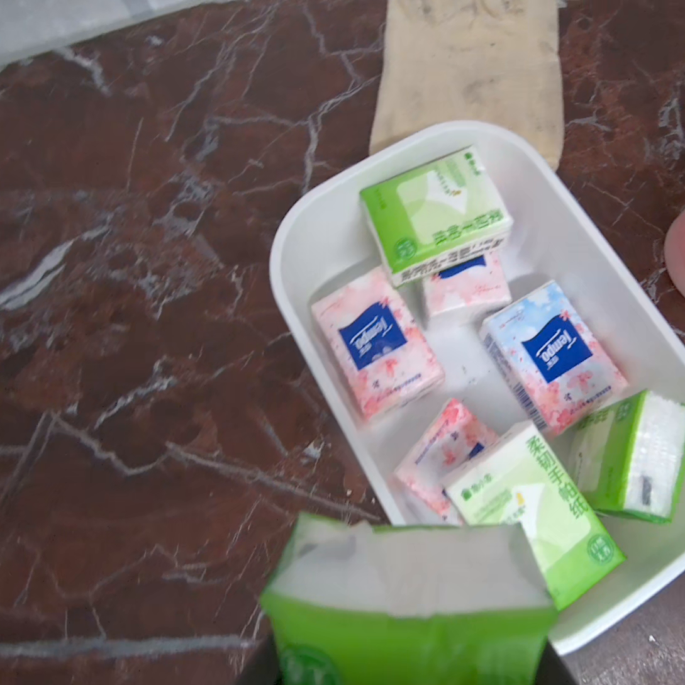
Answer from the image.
To help someone find the green-and-white pack at x=438, y=216, should I tell them to look right of the green pack at x=631, y=438 in the image?
Answer:
no
Suppose a light puff of air blows the green pack at x=631, y=438 slightly toward the camera's right. Do the green pack at x=631, y=438 and the green-and-white pack at x=438, y=216 end up closer together or further apart?
Answer:
further apart
If pixel rows were numbered from the bottom of the photo upward, which of the green-and-white pack at x=438, y=216 or the green pack at x=631, y=438 would sit on a higher-numbered row?
Answer:
the green-and-white pack
